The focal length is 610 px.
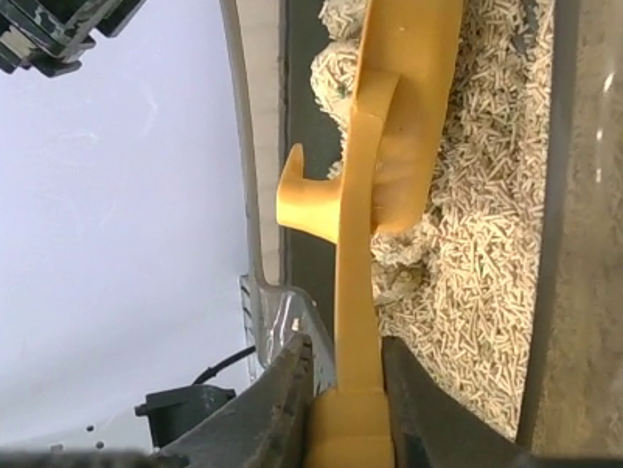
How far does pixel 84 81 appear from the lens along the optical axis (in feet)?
2.30

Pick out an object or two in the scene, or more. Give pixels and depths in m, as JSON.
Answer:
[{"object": "scoop", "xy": [400, 41], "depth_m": 0.188}]

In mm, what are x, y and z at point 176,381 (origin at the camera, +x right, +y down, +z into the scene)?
(-182, 200, 819)

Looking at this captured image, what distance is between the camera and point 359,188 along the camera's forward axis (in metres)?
0.17

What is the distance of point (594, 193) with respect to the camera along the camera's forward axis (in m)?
0.17

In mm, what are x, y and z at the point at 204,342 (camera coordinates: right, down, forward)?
(-143, 147, 818)

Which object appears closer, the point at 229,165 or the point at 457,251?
the point at 457,251

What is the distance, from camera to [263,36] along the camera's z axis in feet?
0.91

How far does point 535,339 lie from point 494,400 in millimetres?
37

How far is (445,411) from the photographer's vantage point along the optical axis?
93 mm

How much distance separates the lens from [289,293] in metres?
0.33

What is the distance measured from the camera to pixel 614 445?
173 mm

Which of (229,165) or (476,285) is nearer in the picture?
(476,285)

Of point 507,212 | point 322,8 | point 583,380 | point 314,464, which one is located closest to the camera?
point 314,464

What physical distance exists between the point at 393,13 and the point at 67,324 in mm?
674

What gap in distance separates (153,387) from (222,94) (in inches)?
15.44

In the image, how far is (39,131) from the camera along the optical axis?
69.7 cm

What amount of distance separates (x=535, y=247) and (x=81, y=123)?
0.62 meters
